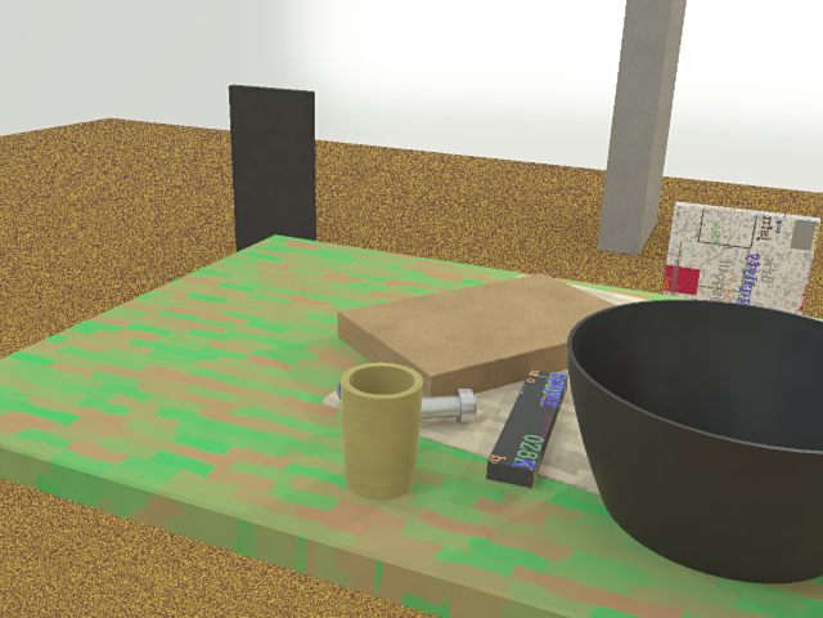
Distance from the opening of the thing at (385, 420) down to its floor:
6.4cm
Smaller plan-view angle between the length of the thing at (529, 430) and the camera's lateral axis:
72°
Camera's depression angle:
21°
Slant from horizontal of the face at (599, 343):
78°
